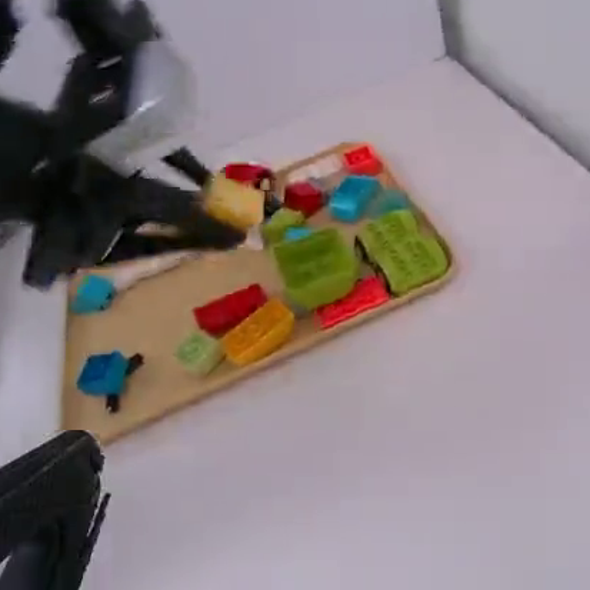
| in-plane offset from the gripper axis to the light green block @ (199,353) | 14.4 cm left; 21.4 cm down. |
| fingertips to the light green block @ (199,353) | 41.5 cm. |
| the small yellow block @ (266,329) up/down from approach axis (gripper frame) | 19.9 cm down. |
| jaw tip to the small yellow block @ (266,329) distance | 40.4 cm. |
